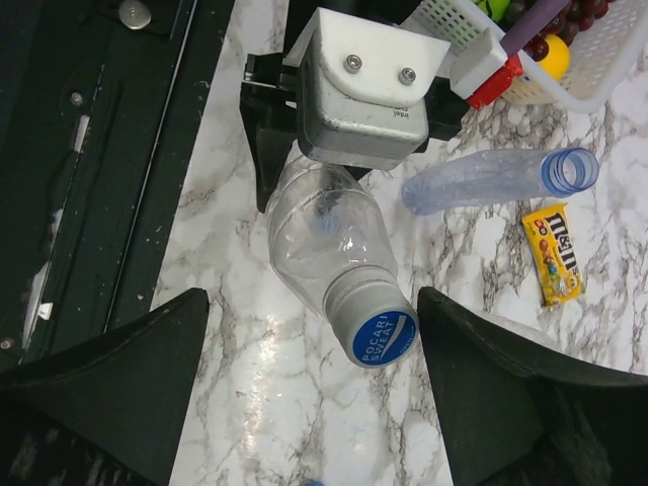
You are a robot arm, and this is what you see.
Question: Lowering the maximum range of a depth filter until one of the blue cap at pixel (x=377, y=334) or the slim blue-tinted bottle at pixel (x=486, y=180) is dropped, which goes first?
Answer: The slim blue-tinted bottle.

Question: If the camera may only move in a straight line, which of the slim blue-tinted bottle at pixel (x=486, y=180) or the colourless bottle at pixel (x=324, y=239) is the shorter trip to bump?
Answer: The colourless bottle.

Question: If the blue cap at pixel (x=377, y=334) got shoved toward the slim blue-tinted bottle at pixel (x=486, y=180), would it move to the right from the camera's view?
Answer: Yes.

Question: Suppose someone mistakenly exchanged the positions of the slim blue-tinted bottle at pixel (x=486, y=180) and the blue cap at pixel (x=377, y=334). Would the blue cap at pixel (x=377, y=334) end up on the right or left of the slim blue-tinted bottle at pixel (x=486, y=180) from this camera's view?
Answer: Right.

